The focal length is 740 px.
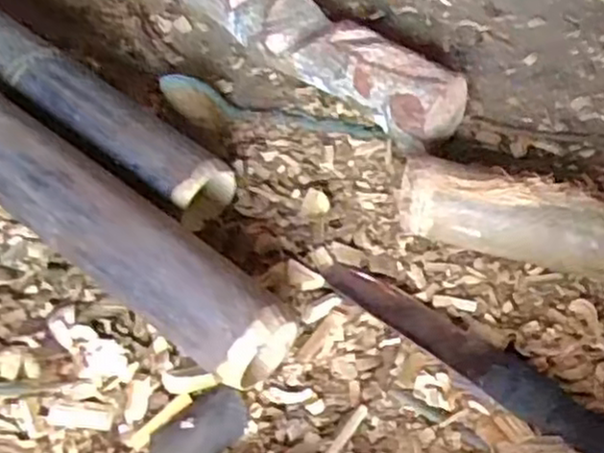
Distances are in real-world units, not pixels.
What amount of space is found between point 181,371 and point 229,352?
0.07 meters

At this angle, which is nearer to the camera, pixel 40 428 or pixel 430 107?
pixel 40 428

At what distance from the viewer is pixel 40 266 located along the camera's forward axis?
0.62 m

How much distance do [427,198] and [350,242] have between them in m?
0.08

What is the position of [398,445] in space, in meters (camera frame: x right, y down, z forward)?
(0.067, 0.151, 0.505)

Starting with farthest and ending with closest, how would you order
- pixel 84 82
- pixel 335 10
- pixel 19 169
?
1. pixel 335 10
2. pixel 84 82
3. pixel 19 169

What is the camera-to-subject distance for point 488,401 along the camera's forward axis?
1.692ft

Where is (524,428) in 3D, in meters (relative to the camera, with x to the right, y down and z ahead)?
(0.157, 0.142, 0.502)

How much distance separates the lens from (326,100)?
0.71 meters

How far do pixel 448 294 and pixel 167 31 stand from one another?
0.42 metres

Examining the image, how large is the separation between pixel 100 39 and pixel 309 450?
48.8cm

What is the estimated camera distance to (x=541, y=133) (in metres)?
0.68

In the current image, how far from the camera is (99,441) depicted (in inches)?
20.92

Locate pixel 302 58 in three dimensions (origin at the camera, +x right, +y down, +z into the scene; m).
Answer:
(0.003, -0.153, 0.684)

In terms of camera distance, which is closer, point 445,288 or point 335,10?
point 445,288

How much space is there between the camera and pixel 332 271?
1.946ft

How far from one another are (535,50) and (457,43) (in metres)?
0.08

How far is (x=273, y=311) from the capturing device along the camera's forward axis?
0.51 meters

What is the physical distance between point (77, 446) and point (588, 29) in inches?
24.50

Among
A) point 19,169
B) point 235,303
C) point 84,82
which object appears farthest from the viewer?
point 84,82

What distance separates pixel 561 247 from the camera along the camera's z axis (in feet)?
1.78

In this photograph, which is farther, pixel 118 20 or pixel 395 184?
pixel 118 20

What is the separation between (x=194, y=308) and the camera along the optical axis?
510 mm
